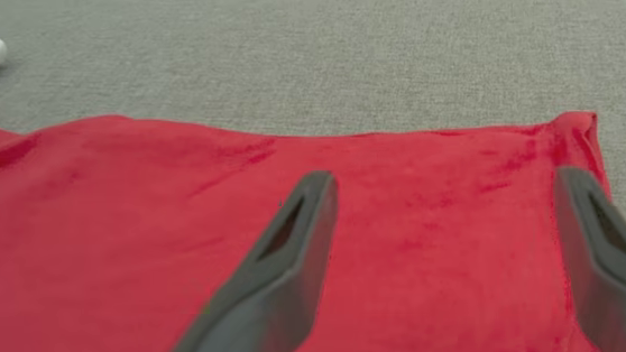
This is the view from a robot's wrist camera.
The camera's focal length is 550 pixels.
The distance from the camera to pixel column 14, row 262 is 19.4 centimetres.
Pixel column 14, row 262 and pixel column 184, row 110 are 8.6 centimetres apart.
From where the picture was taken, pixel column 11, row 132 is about 23.6 centimetres away.
